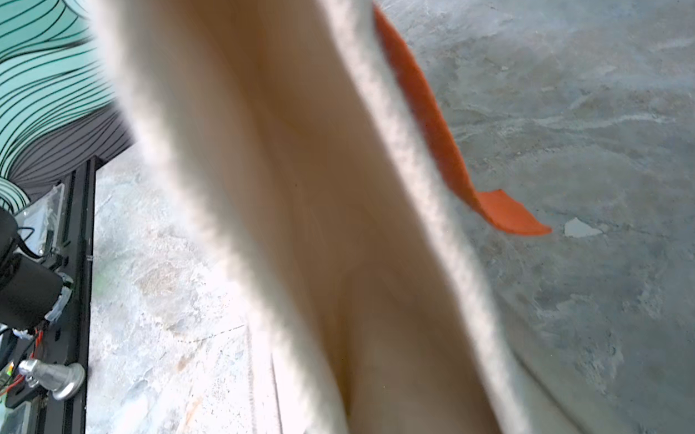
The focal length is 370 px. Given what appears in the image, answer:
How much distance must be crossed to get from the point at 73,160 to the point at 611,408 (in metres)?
0.783

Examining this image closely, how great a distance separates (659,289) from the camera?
230mm

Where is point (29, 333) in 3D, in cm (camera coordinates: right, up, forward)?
(-34.1, -11.6, 39.4)

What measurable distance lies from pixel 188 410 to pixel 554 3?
1.739 ft

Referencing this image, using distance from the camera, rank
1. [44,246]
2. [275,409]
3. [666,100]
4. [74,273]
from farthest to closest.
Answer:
1. [44,246]
2. [74,273]
3. [666,100]
4. [275,409]

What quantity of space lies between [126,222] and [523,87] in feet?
1.595

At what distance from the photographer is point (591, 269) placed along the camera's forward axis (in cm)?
24.9

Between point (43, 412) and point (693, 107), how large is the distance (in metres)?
0.595

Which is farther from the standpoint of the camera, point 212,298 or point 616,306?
point 212,298

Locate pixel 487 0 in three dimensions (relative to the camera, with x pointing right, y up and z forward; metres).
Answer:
(0.179, 0.261, 0.477)

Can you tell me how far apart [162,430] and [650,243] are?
0.364m

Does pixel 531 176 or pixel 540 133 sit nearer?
pixel 531 176

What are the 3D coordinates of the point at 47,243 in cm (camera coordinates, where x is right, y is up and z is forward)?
(-42.3, -3.4, 51.3)

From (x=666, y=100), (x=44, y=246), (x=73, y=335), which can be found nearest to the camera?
(x=666, y=100)

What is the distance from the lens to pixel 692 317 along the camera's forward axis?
217 millimetres

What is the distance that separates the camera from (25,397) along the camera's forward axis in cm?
35.0

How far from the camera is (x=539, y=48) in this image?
38.9 cm

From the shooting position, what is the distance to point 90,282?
43.2 centimetres

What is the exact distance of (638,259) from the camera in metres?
0.243

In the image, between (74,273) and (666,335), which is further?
(74,273)

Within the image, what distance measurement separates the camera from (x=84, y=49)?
56.5 centimetres

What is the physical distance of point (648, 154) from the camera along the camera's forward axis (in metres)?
0.281

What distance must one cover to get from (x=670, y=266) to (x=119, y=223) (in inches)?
21.65
